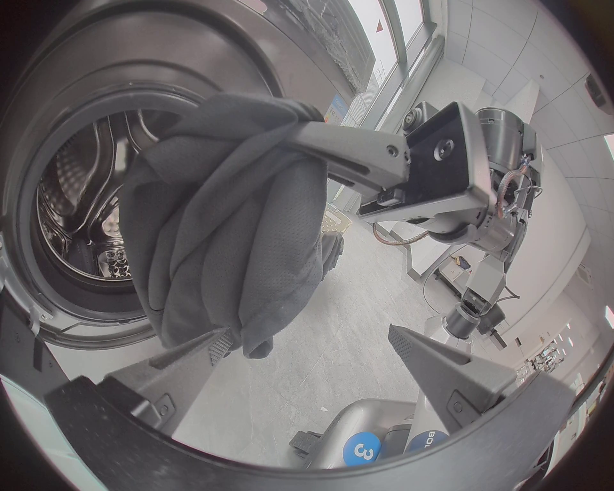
more distant: the spot at pixel (340, 206) or the spot at pixel (248, 391): the spot at pixel (340, 206)
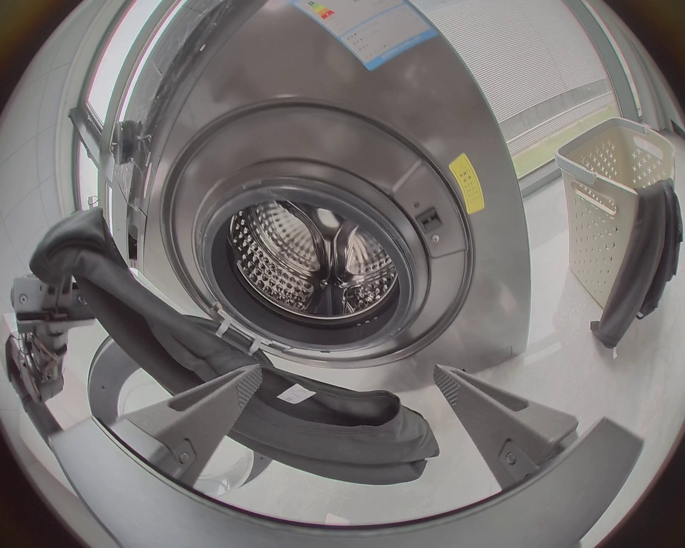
more distant: the spot at pixel (434, 335) or the spot at pixel (484, 305): the spot at pixel (434, 335)
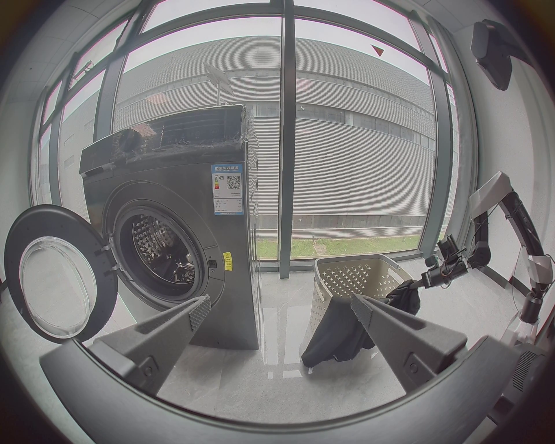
more distant: the spot at pixel (378, 108) or the spot at pixel (334, 301): the spot at pixel (378, 108)
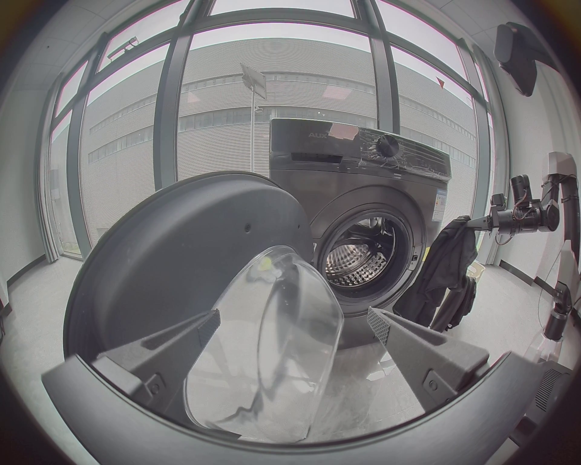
more distant: the spot at pixel (342, 160) or the spot at pixel (257, 185): the spot at pixel (342, 160)
